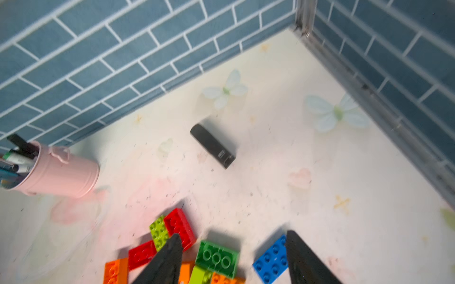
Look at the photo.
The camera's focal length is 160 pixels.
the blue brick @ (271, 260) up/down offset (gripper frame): Down: 15.4 cm.
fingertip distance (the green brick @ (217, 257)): 19.1 cm.
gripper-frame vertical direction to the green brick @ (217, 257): Down.
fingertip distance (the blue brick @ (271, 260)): 18.2 cm.
